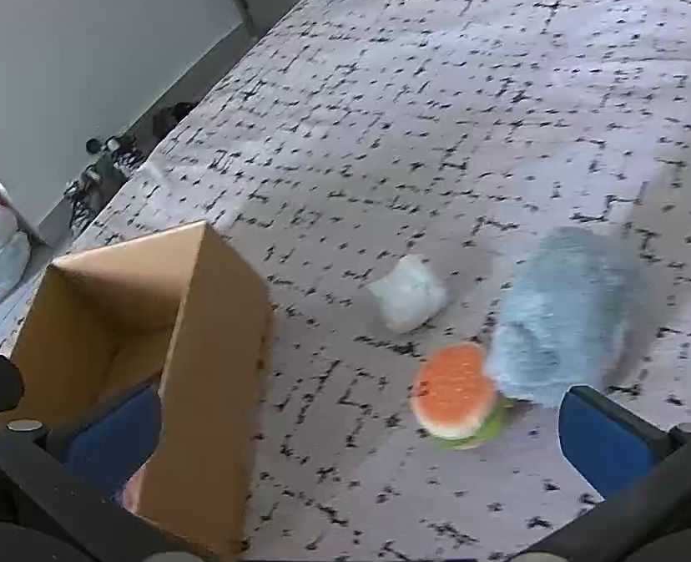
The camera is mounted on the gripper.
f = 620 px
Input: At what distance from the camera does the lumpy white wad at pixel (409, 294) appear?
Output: 36.7 cm
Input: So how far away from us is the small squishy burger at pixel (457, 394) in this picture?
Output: 30.5 cm
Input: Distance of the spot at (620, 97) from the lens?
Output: 43.2 cm
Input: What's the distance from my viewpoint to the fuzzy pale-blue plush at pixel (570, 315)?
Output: 26.5 cm
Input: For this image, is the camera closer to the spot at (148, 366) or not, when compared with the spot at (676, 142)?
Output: Nope
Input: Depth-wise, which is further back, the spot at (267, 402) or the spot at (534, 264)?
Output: The spot at (267, 402)
